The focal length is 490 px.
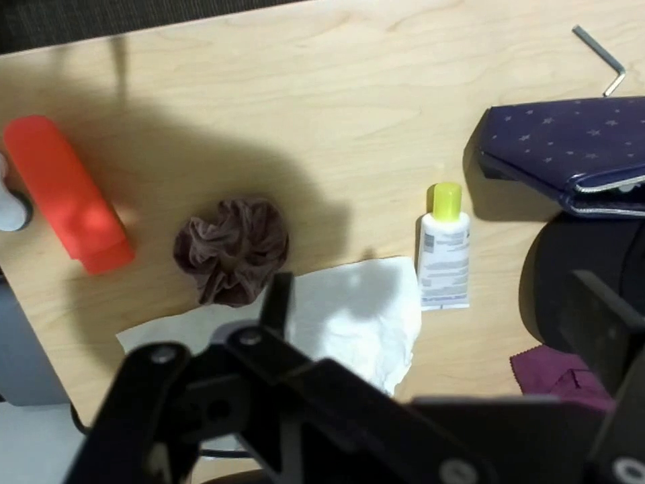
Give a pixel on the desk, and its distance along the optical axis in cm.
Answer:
(342,81), 36.9 cm

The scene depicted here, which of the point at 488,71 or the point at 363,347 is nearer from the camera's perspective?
the point at 488,71

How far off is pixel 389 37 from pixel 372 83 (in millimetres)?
34

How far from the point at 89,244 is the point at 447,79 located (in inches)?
11.70

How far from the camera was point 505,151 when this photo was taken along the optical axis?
1.102 ft

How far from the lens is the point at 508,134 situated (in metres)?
0.346

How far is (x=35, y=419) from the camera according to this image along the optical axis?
128.6 centimetres

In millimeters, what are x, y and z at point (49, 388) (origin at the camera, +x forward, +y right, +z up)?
(1197, -649, -348)

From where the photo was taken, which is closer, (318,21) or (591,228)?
(318,21)

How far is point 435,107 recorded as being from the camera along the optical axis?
0.379 meters

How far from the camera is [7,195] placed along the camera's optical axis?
38.6 centimetres

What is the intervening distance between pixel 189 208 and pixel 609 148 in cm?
30.9

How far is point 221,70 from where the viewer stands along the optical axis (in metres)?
0.365

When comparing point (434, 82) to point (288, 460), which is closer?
point (288, 460)

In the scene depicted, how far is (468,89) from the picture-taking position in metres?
0.373

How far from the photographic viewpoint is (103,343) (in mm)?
462

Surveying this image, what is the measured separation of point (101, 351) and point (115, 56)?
26.5 centimetres

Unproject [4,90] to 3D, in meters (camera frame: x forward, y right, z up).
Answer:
(0.366, -0.230, 0.110)
